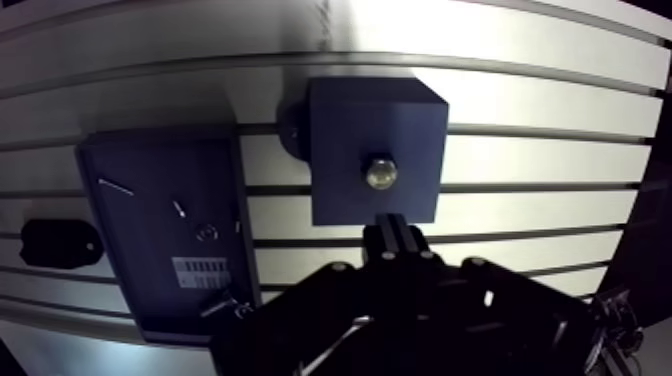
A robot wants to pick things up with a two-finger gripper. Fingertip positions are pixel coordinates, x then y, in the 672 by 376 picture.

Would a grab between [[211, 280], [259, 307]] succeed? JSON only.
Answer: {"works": true}

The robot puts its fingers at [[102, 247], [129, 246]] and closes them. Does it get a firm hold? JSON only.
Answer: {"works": true}

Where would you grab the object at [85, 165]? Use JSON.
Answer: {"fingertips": [[91, 242], [138, 244]]}

